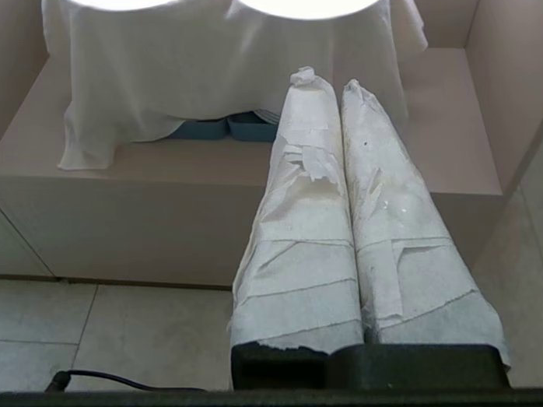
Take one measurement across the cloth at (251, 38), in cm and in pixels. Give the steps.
Real size ≈ 51.4 cm
Edge pixels: (69, 60), (420, 19)
Size in pixels = √((420 − 69)² + (60 − 19)²) = 353 px
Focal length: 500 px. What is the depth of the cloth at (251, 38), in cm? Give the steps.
Depth = focal length × real size / size in pixels = 500 × 51.4 / 353 = 72.8 cm
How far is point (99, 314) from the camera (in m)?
1.054
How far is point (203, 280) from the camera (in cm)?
105.3
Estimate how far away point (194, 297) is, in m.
1.079
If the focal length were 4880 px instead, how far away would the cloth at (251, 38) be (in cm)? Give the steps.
Depth = focal length × real size / size in pixels = 4880 × 51.4 / 353 = 710.6 cm
